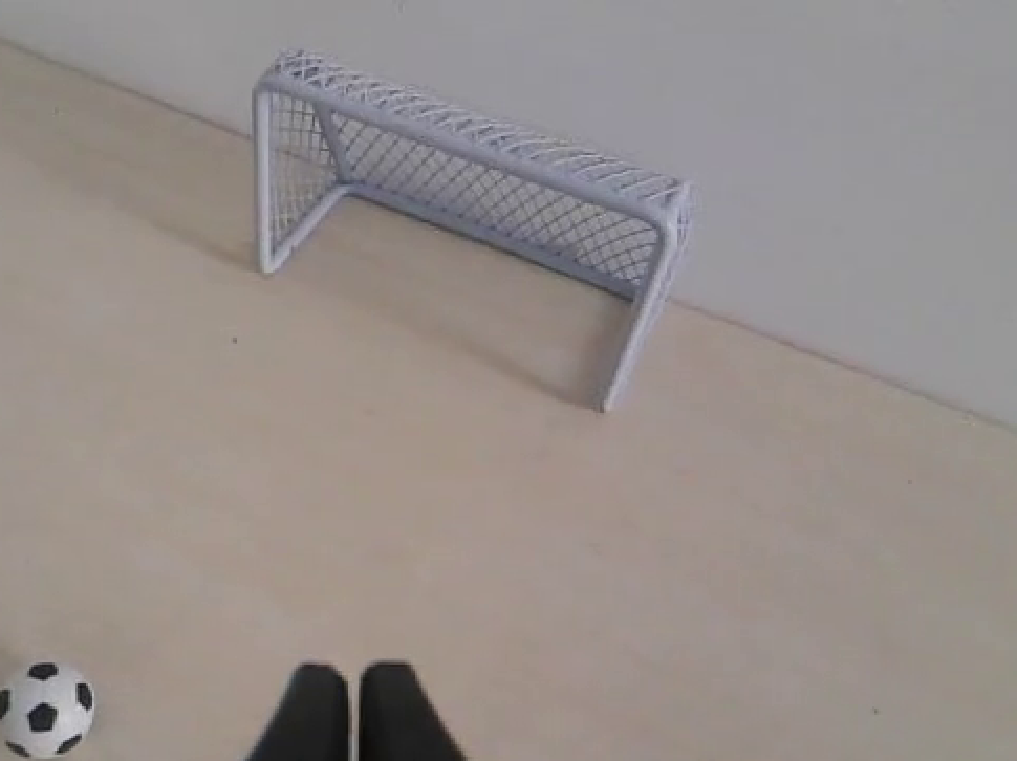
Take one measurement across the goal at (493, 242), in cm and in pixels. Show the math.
Real span ≈ 20.4 cm
Edge pixels: (256, 161), (664, 302)
Span in the image = √((664 - 256)² + (302 - 161)²) = 432 px
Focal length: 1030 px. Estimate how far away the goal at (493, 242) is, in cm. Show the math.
Distance from the camera = focal length · real span / span in the image = 1030 · 20.4 / 432 = 48.6 cm
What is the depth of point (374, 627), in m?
0.437
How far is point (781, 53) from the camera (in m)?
0.437
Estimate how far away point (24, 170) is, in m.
0.604
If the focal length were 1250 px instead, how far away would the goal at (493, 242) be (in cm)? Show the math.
Distance from the camera = focal length · real span / span in the image = 1250 · 20.4 / 432 = 59.0 cm
